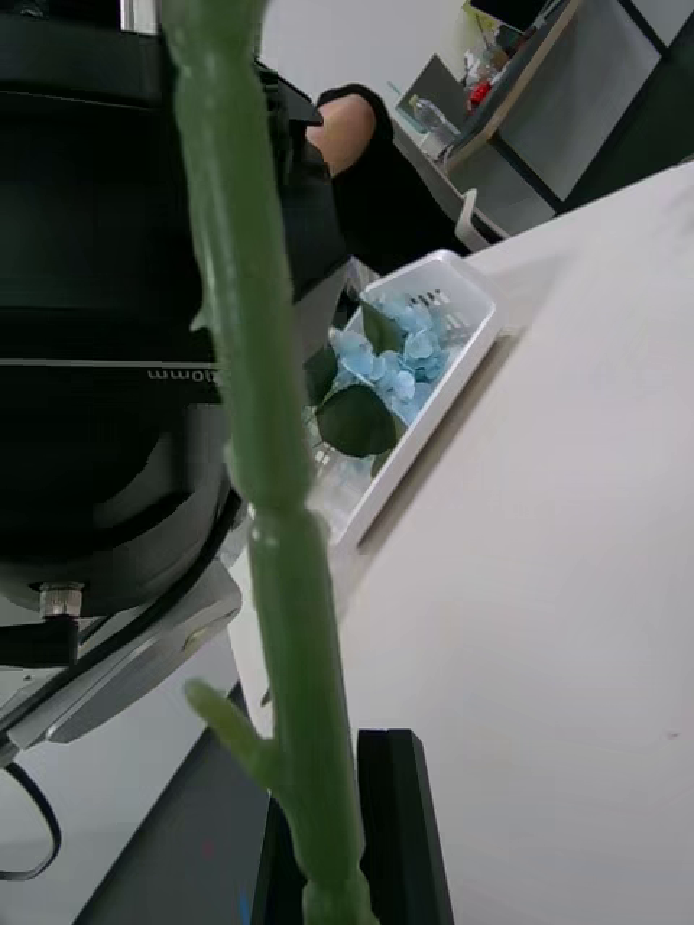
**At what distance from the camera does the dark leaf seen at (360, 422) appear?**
68.3 centimeters.

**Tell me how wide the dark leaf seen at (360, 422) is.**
8.4 centimeters.

